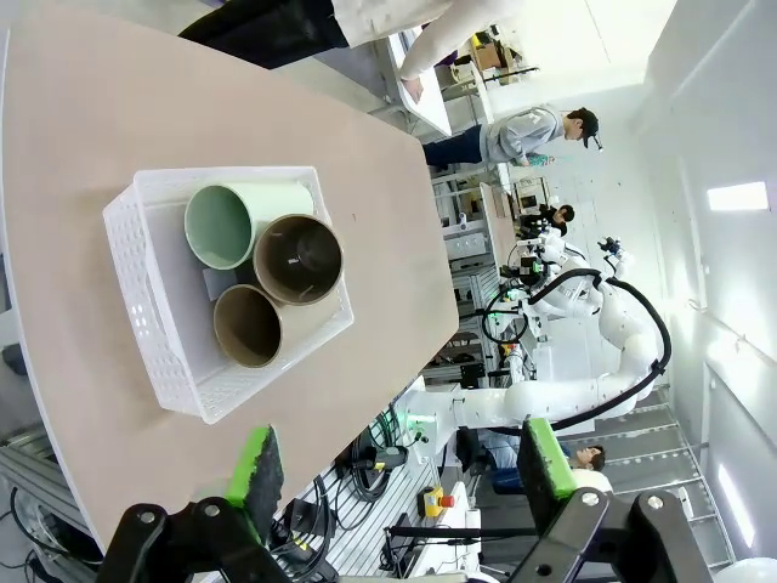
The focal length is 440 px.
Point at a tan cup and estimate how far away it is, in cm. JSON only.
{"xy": [298, 254], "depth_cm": 46.3}
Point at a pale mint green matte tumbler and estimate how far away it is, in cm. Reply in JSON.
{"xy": [227, 213], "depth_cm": 44.0}
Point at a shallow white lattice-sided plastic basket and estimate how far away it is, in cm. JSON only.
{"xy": [154, 270], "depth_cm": 31.5}
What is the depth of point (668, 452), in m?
3.427
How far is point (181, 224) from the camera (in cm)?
42.4
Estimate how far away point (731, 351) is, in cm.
261.9
